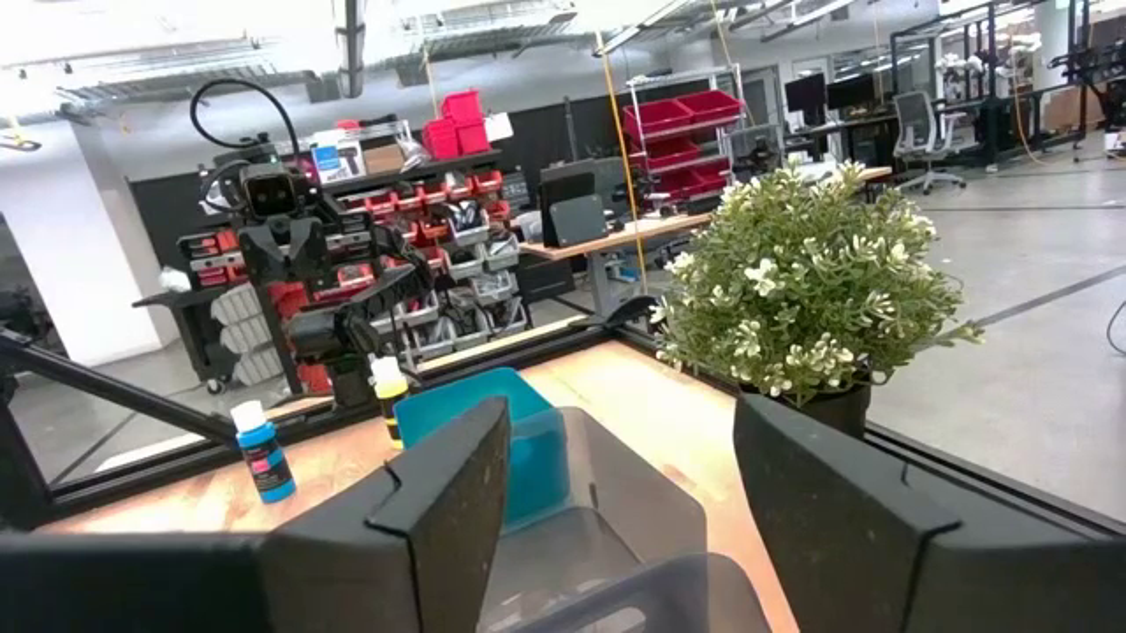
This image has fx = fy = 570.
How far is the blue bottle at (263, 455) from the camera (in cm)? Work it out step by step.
Real span ≈ 10.4 cm
Opposite edges: (243, 402), (281, 499)
Apparent span = sqrt((281 - 243)^2 + (499 - 402)^2) = 104 px
Depth = focal length * real span / apparent span = 570 * 10.4 / 104 = 57.0 cm
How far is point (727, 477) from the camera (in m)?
0.44
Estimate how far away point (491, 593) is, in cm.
37.4
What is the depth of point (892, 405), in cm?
204.1
